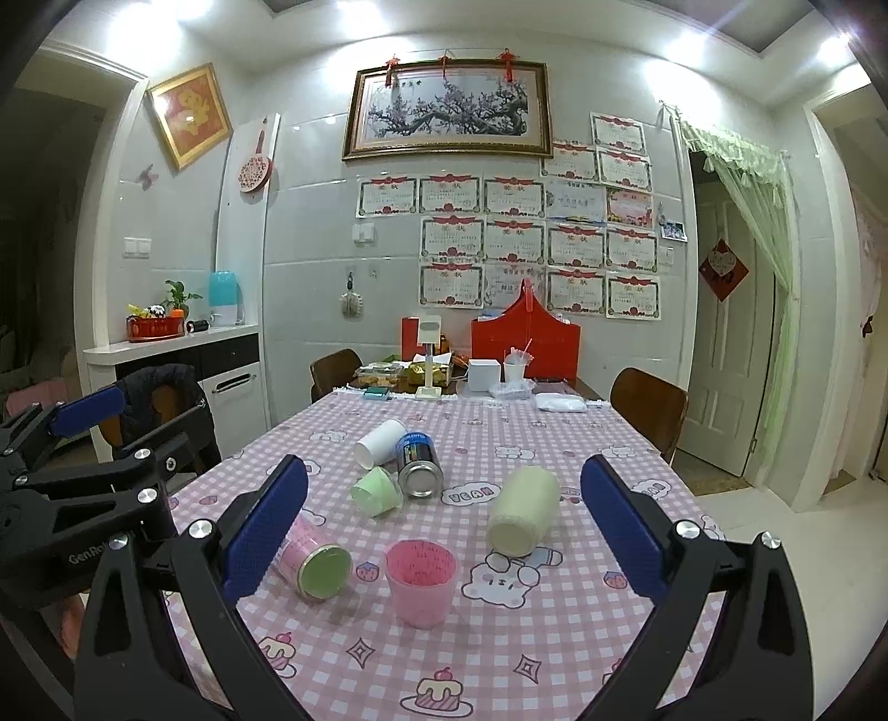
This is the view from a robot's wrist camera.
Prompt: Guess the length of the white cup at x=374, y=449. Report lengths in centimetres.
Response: 10.0

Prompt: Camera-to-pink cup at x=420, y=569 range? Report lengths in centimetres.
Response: 29.3

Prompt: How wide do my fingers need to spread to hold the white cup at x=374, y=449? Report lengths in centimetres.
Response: 5.9

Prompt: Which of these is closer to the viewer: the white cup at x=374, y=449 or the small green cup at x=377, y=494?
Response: small green cup

